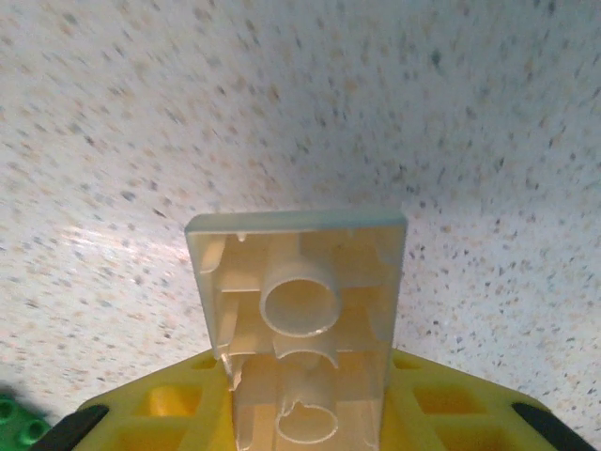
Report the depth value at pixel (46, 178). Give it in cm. 12.5 cm
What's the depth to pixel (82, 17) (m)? 0.106 m
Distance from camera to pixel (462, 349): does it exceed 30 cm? No
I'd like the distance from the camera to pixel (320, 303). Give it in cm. 6.5 cm
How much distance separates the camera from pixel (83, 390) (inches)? 6.4 in
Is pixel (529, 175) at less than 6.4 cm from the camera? No
